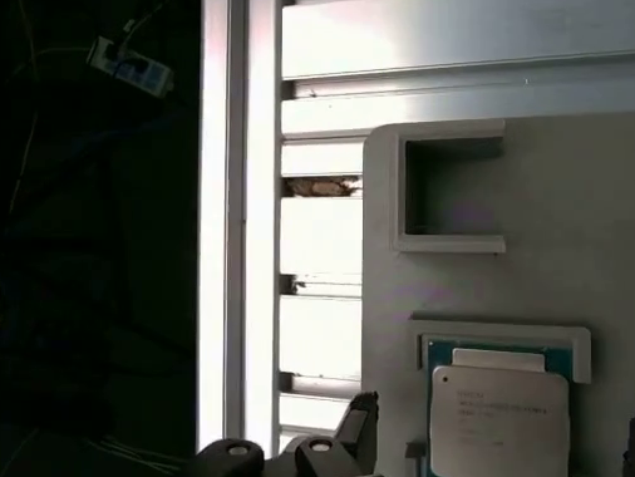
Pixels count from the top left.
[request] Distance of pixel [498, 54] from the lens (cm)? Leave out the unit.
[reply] 16.5
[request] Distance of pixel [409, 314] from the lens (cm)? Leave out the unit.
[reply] 16.2
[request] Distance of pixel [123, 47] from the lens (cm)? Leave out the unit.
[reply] 117.7
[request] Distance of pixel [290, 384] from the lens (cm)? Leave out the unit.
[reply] 18.2
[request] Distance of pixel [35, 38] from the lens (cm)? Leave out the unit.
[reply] 125.6
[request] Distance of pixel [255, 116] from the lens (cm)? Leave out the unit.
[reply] 18.4
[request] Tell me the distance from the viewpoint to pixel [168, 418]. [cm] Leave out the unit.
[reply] 112.4
